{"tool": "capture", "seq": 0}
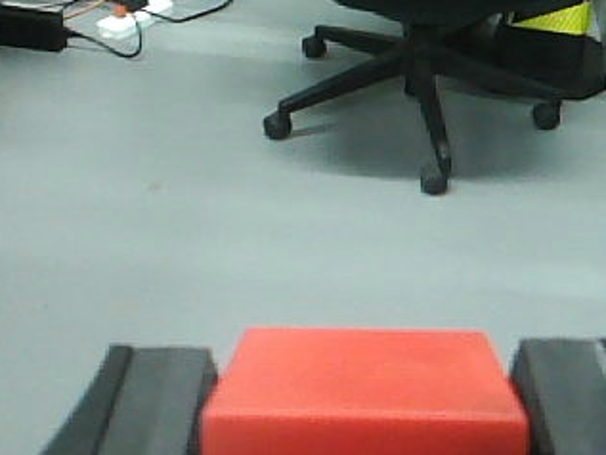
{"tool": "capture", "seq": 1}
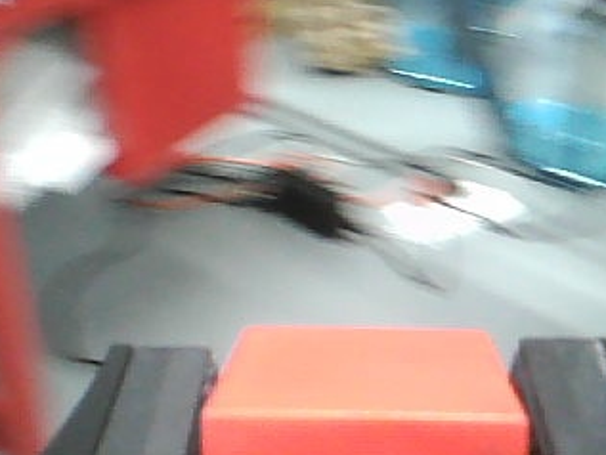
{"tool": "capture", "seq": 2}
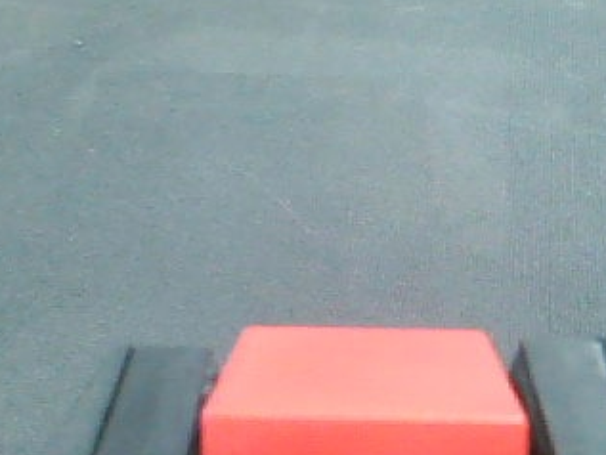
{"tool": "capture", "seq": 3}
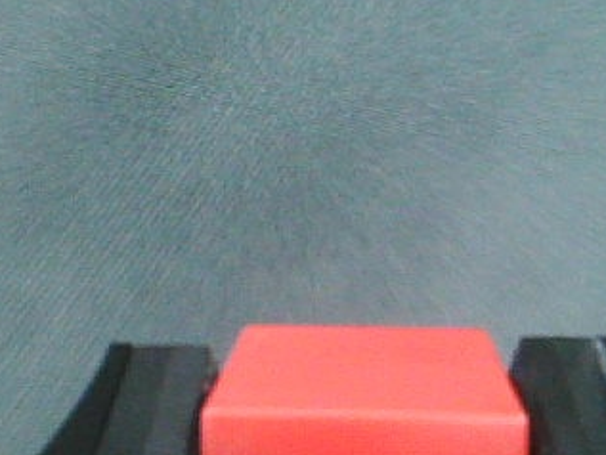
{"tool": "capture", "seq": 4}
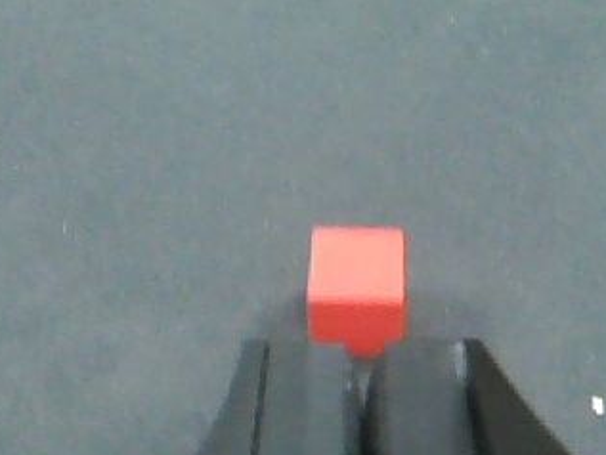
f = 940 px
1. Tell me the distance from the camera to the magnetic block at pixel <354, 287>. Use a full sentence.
By my estimate, the magnetic block at pixel <354, 287> is 0.35 meters from the camera.
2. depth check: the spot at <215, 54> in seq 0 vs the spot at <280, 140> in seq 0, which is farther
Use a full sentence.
Given the spot at <215, 54> in seq 0 and the spot at <280, 140> in seq 0, the farther one from the lens is the spot at <215, 54> in seq 0.
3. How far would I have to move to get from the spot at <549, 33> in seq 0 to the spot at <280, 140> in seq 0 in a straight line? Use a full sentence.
The spot at <549, 33> in seq 0 and the spot at <280, 140> in seq 0 are 0.70 meters apart.
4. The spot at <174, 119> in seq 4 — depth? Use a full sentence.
The spot at <174, 119> in seq 4 is at a depth of 0.47 meters.
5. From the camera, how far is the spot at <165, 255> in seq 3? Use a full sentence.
The spot at <165, 255> in seq 3 sits 0.29 meters from the camera.
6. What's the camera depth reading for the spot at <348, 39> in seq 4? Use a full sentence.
By my estimate, the spot at <348, 39> in seq 4 is 0.51 meters from the camera.
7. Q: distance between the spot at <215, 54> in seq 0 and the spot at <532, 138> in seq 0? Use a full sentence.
The distance separating the spot at <215, 54> in seq 0 and the spot at <532, 138> in seq 0 is roughly 0.80 meters.
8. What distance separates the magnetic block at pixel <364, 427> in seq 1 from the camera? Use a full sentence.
The camera sees the magnetic block at pixel <364, 427> in seq 1 at a depth of 0.10 meters.
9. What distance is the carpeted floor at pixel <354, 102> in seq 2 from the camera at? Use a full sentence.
By my estimate, the carpeted floor at pixel <354, 102> in seq 2 is 0.62 meters from the camera.
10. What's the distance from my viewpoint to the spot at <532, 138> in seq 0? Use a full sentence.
The camera's distance to the spot at <532, 138> in seq 0 comes out to 2.08 meters.
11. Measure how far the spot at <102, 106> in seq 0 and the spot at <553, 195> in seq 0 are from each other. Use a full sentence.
The spot at <553, 195> in seq 0 lies at a distance from the spot at <102, 106> in seq 0 of about 0.99 meters.
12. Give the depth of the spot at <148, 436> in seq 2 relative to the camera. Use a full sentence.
The spot at <148, 436> in seq 2 sits 0.10 meters from the camera.
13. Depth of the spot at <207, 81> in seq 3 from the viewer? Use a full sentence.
The camera sees the spot at <207, 81> in seq 3 at a depth of 0.31 meters.
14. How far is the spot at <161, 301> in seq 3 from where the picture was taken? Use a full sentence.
Along the camera's viewing axis, the spot at <161, 301> in seq 3 is 0.29 meters out.
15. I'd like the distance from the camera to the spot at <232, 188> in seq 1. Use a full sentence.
The spot at <232, 188> in seq 1 sits 1.96 meters from the camera.
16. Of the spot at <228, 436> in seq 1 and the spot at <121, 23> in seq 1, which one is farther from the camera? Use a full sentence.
When the spot at <121, 23> in seq 1 and the spot at <228, 436> in seq 1 are compared by camera distance, the farther is the spot at <121, 23> in seq 1.
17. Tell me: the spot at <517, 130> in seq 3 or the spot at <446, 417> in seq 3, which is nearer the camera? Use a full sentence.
Comparing how far the spot at <517, 130> in seq 3 and the spot at <446, 417> in seq 3 are from the camera, the nearer is the spot at <446, 417> in seq 3.
